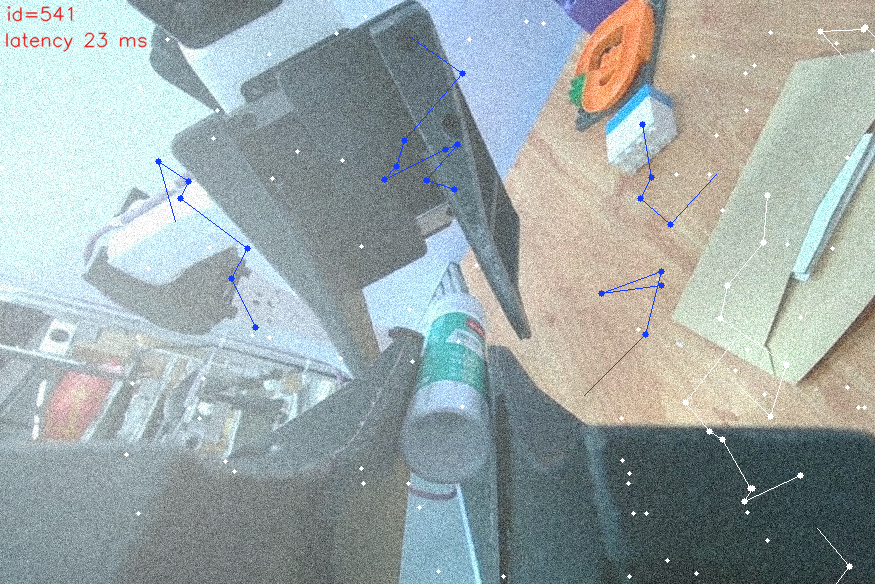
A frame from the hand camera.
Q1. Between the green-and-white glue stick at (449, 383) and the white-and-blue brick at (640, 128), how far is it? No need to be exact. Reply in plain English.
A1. Measured in 3D, the distance from the white-and-blue brick at (640, 128) to the green-and-white glue stick at (449, 383) is 0.46 meters.

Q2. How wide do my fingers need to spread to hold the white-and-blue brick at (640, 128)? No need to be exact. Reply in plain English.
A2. Measured across, the white-and-blue brick at (640, 128) comes to 0.09 meters.

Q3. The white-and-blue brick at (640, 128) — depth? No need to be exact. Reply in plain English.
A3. The white-and-blue brick at (640, 128) is at a depth of 0.50 meters.

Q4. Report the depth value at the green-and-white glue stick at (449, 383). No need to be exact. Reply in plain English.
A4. Relative to the camera, the green-and-white glue stick at (449, 383) sits at a depth of 0.12 meters.

